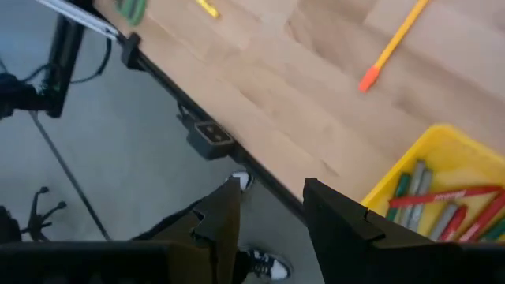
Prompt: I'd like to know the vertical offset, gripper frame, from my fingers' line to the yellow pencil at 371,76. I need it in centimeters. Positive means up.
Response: 2.9

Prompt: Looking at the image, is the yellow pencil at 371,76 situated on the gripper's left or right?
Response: right

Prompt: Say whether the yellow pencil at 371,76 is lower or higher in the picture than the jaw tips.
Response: Higher

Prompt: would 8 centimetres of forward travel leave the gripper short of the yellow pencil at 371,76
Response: Yes

